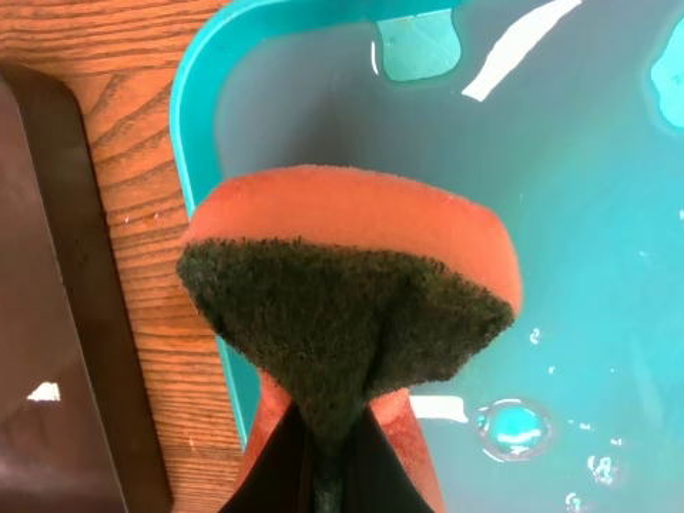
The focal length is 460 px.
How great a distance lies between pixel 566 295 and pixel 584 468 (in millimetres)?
89

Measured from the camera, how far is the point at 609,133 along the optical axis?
0.175m

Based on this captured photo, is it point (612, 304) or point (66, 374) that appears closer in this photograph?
point (612, 304)

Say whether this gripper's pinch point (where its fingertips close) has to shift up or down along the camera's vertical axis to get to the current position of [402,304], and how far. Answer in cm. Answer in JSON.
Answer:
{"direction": "up", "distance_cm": 2.6}

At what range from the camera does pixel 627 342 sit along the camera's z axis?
7.81 inches

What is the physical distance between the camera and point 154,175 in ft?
0.672

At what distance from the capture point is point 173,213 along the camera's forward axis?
0.209m

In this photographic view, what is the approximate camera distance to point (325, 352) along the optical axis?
7.3 cm

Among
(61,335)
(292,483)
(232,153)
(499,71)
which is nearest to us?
(292,483)

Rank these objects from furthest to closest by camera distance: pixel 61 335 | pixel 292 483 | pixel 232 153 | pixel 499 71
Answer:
pixel 61 335 → pixel 232 153 → pixel 499 71 → pixel 292 483

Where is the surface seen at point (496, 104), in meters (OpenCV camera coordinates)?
(0.058, -0.057, 0.177)

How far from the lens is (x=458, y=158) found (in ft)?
0.605

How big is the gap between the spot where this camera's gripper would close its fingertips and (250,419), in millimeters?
140

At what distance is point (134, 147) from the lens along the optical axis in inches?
7.95

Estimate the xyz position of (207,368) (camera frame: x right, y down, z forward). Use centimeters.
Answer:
(-6.9, 5.7, 23.4)

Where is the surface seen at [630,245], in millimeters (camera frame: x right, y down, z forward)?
(114, -4, 186)

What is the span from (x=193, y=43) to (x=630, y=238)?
7.21 inches

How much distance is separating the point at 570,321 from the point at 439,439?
0.083 meters

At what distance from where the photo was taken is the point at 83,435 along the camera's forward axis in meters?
0.254

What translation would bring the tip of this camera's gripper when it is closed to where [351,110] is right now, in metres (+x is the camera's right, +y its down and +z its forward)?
(0.008, -0.092, 0.089)

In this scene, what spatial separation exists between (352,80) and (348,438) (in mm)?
144

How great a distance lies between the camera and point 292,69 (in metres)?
0.182

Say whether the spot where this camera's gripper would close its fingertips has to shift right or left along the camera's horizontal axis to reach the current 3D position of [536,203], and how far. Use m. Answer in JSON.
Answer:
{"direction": "right", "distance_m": 0.081}

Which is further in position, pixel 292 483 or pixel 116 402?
pixel 116 402

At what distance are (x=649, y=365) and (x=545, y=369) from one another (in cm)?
4.2

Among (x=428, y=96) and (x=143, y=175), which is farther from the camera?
(x=143, y=175)

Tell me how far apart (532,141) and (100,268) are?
0.630ft
